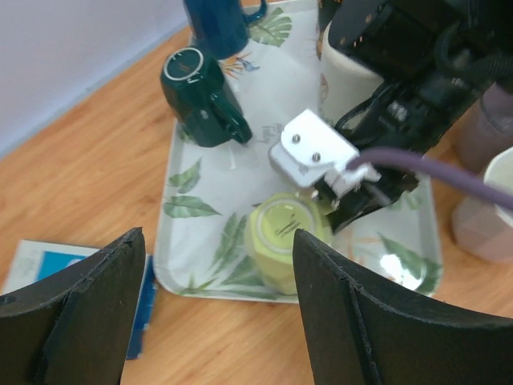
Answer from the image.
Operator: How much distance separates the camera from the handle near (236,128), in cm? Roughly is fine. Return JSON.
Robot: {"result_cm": 41}
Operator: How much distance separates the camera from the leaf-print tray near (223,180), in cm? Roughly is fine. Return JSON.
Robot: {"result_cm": 45}
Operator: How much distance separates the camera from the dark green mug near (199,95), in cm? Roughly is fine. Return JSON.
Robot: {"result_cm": 39}
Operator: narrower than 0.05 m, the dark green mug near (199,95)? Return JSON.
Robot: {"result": false}
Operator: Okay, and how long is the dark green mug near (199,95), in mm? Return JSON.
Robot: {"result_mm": 124}
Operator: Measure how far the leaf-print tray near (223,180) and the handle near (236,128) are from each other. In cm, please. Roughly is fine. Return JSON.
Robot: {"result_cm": 7}
